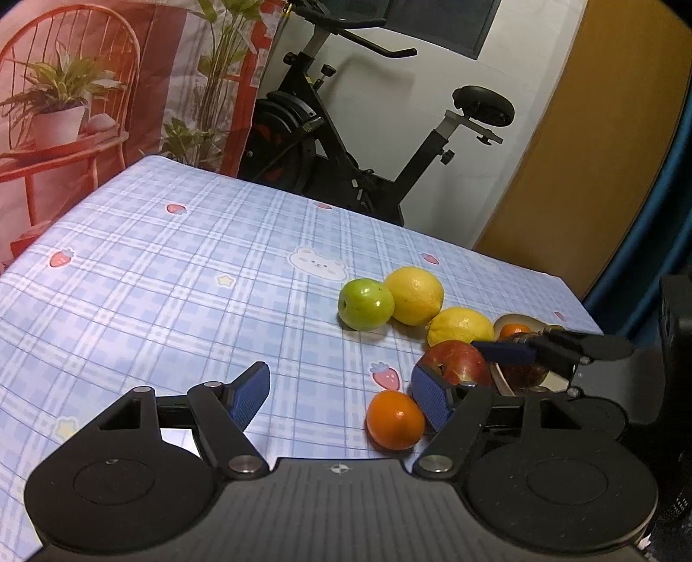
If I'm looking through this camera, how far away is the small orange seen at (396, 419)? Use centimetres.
18.4
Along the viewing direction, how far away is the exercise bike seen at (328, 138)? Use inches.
42.8
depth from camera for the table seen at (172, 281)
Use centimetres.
25.9
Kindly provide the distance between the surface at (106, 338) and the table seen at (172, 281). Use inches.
3.4
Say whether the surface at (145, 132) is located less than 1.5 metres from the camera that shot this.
Yes
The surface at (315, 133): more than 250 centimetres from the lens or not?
No
